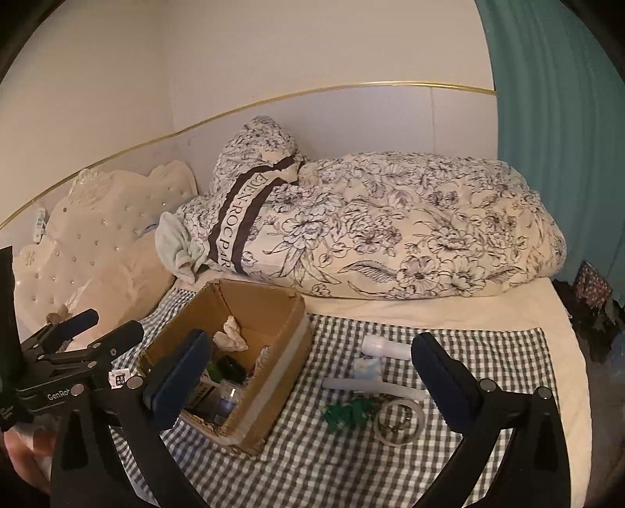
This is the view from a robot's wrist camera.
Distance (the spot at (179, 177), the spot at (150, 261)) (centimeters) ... 105
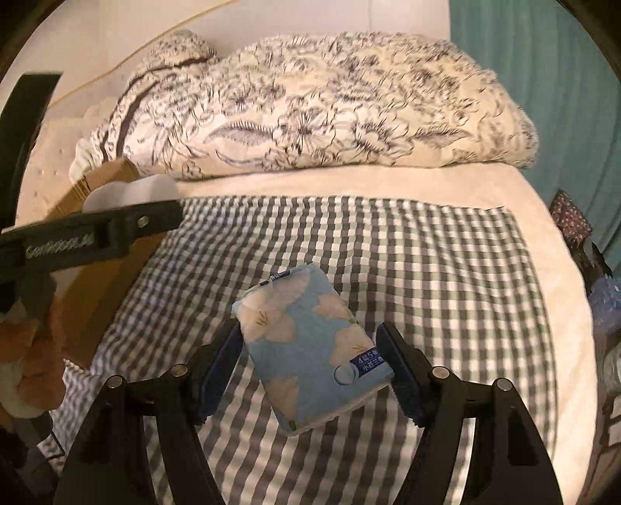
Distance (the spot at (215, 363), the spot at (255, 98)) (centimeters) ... 44
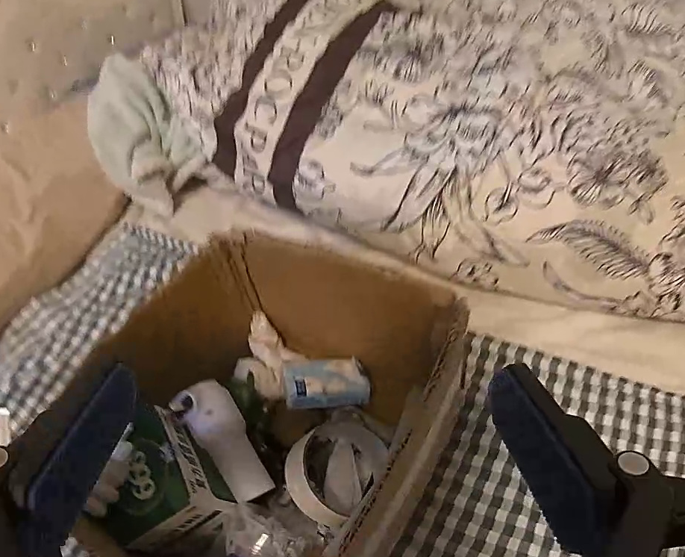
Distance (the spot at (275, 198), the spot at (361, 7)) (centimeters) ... 27
